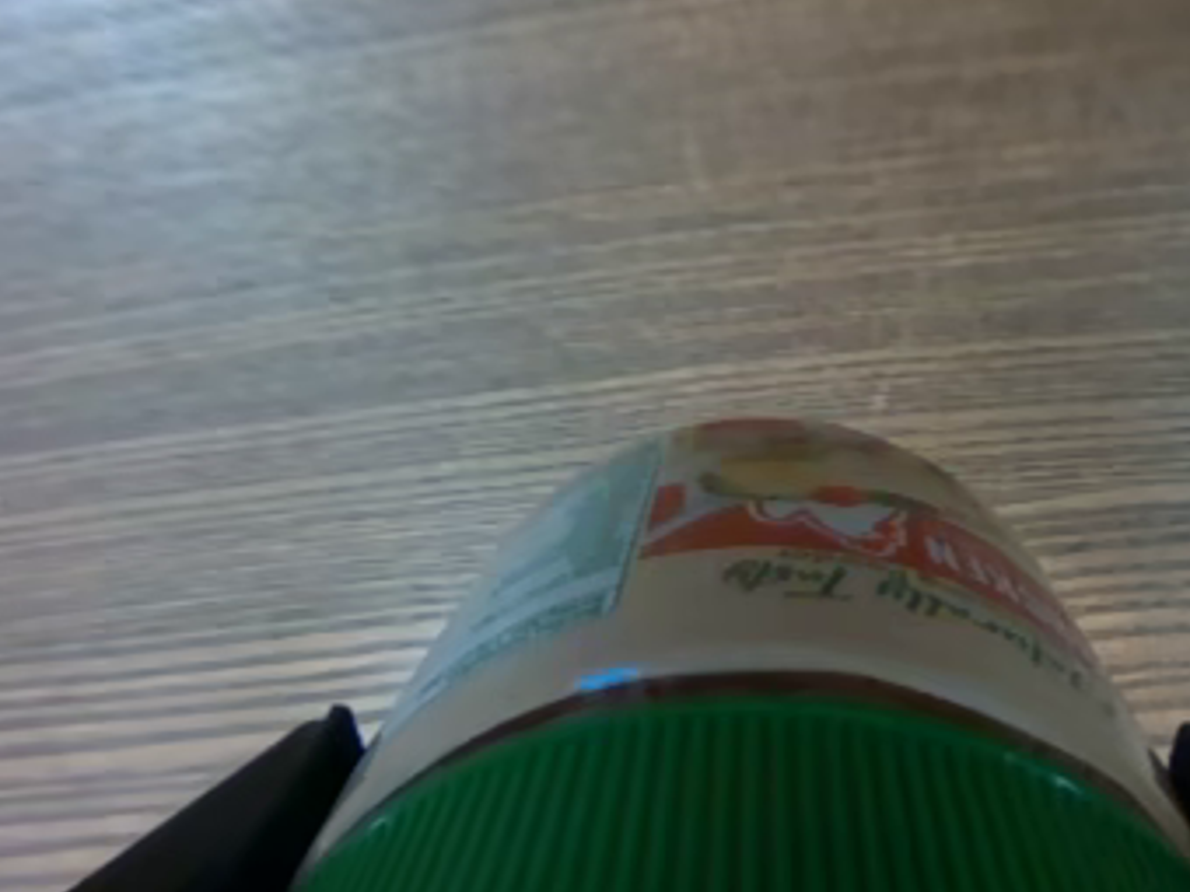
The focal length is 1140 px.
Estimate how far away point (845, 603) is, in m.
0.077
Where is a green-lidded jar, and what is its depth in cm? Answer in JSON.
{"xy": [757, 767], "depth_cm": 6.3}
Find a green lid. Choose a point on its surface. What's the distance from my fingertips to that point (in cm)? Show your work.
Where the fingertips would meet: at (763, 781), depth ≈ 9.5 cm
Green lid: at (687, 844), depth ≈ 6.0 cm
Forward = object depth - fingertip depth = 6.0 - 9.5 = -3.5 cm
Right of the fingertips ≈ -0.4 cm
Down from the fingertips ≈ -0.9 cm
Distance = √(forward² + right² + down²) = √((-3.5)² + (-0.4)² + (-0.9)²) = 3.6 cm
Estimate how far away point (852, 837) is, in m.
0.060
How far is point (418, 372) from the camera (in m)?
0.211
